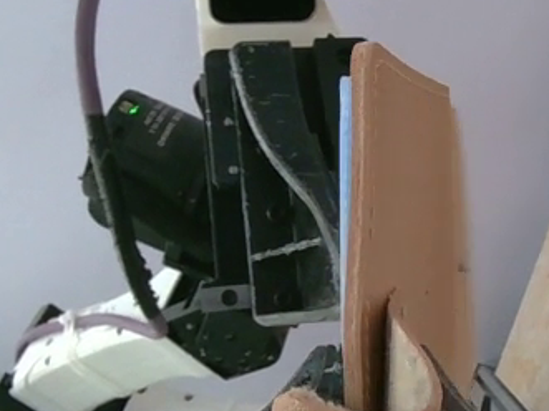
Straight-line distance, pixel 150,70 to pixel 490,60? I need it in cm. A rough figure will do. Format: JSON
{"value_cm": 38}

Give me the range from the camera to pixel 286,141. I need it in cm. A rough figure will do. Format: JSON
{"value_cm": 24}

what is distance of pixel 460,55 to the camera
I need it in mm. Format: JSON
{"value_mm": 801}

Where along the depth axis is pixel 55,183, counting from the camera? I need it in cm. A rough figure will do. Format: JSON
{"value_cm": 84}

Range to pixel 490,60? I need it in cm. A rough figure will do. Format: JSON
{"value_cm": 80}

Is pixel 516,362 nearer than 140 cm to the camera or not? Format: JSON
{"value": true}

